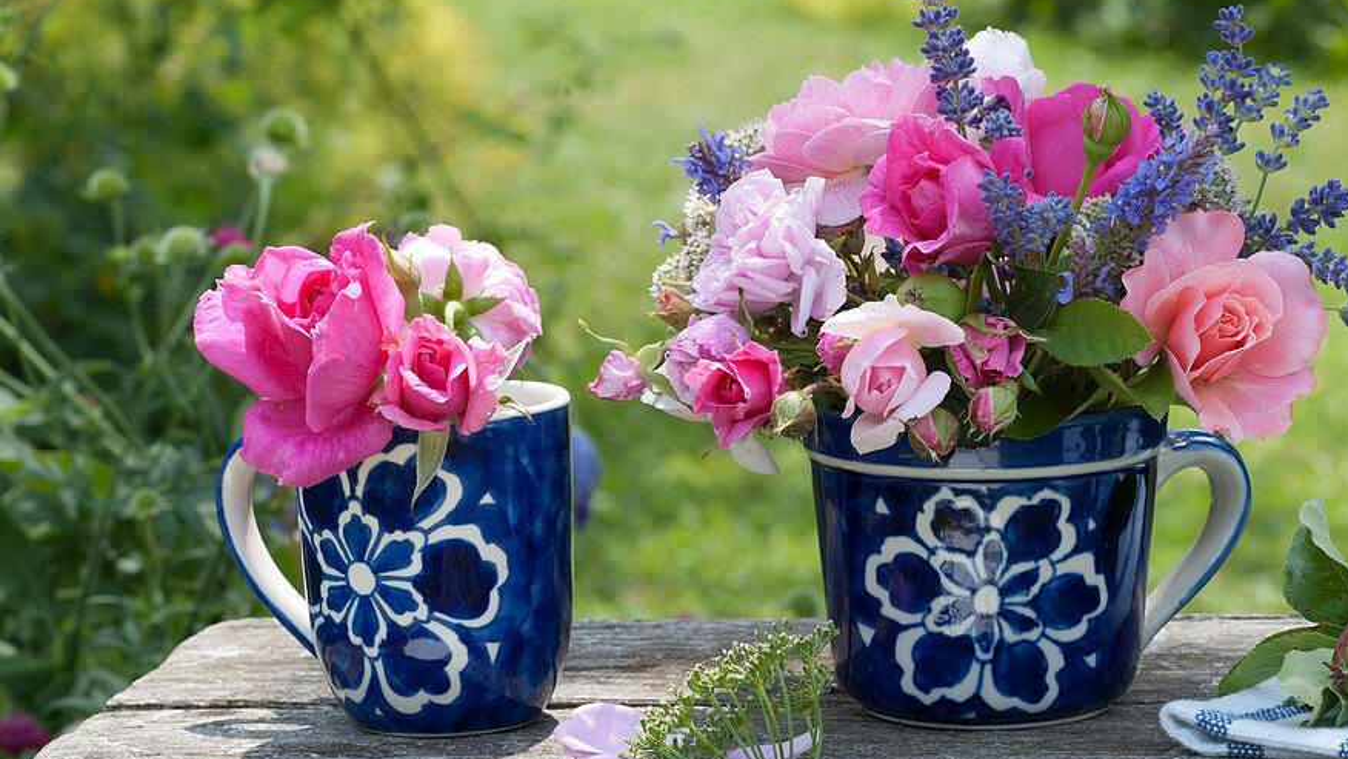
The lavender sprig at (945, 54) sits 77.5 cm from the camera.
Straight-line distance, the bouquet of roses at (987, 254) to the blue ceramic mug at (1008, 565): 10.3 cm.
Measured point to point, the lavender sprig at (945, 54) and the spot at (957, 605) are 17.3 cm apart.
The blue ceramic mug at (1008, 565) sits 81.0 cm from the camera.
The real-world distance between the spot at (273, 334) and the spot at (1154, 271) is approximately 27.0 cm.
The bouquet of roses at (987, 254) sits 77.1 cm from the camera.
The distance between the camera and the spot at (1154, 271) comes out to 77.4 cm.
